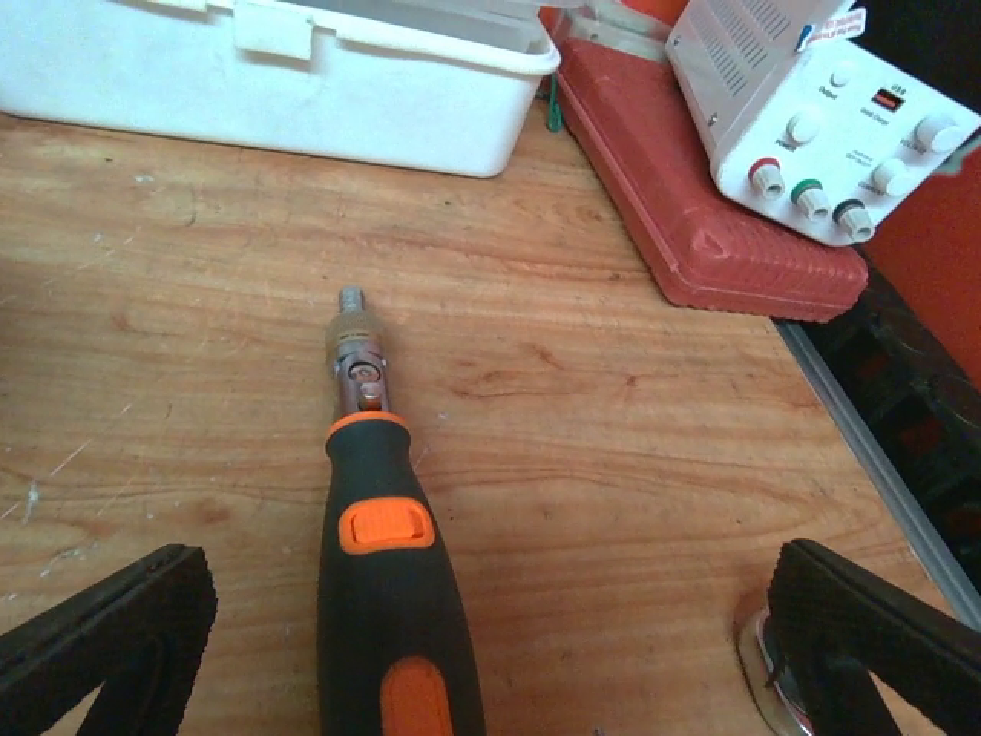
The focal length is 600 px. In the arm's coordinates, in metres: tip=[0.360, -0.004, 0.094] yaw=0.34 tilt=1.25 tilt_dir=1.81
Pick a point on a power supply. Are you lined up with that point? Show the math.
Power supply: pixel (813, 92)
Spot straight below the gripper: (433, 663)
Gap right in the image ≈ 0.137 m
Gap up in the image ≈ 0.221 m
Image right, in the arm's axes = (cos(yaw), sin(yaw)) = (cos(0.34), sin(0.34)) = (0.943, 0.333)
Image up, in the arm's axes = (-sin(yaw), cos(yaw)) = (-0.333, 0.943)
Move = gap right × image right + gap up × image up = 0.137 × (0.943, 0.333) + 0.221 × (-0.333, 0.943) = (0.056, 0.254) m
New position = tip + move = (0.360, -0.004) + (0.056, 0.254) = (0.416, 0.250) m
Distance to move = √(0.056² + 0.254²) = 0.260 m
Lined up (within 0.02 m)? 0.260 ≥ 0.02, so no
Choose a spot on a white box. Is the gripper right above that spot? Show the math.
White box: pixel (276, 62)
Spot straight below the gripper: (433, 663)
Gap right in the image ≈ -0.091 m
Gap up in the image ≈ 0.234 m
Image right, in the arm's axes = (cos(yaw), sin(yaw)) = (cos(0.34), sin(0.34)) = (0.943, 0.333)
Image up, in the arm's axes = (-sin(yaw), cos(yaw)) = (-0.333, 0.943)
Move = gap right × image right + gap up × image up = -0.091 × (0.943, 0.333) + 0.234 × (-0.333, 0.943) = (-0.164, 0.190) m
New position = tip + move = (0.360, -0.004) + (-0.164, 0.190) = (0.196, 0.186) m
Distance to move = √((-0.164)² + 0.190²) = 0.251 m
Lined up (within 0.02 m)? 0.251 ≥ 0.02, so no
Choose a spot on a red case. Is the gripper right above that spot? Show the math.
Red case: pixel (705, 215)
Spot straight below the gripper: (433, 663)
Gap right in the image ≈ 0.118 m
Gap up in the image ≈ 0.211 m
Image right, in the arm's axes = (cos(yaw), sin(yaw)) = (cos(0.34), sin(0.34)) = (0.943, 0.333)
Image up, in the arm's axes = (-sin(yaw), cos(yaw)) = (-0.333, 0.943)
Move = gap right × image right + gap up × image up = 0.118 × (0.943, 0.333) + 0.211 × (-0.333, 0.943) = (0.041, 0.238) m
New position = tip + move = (0.360, -0.004) + (0.041, 0.238) = (0.401, 0.234) m
Distance to move = √(0.041² + 0.238²) = 0.242 m
Lined up (within 0.02 m)? 0.242 ≥ 0.02, so no
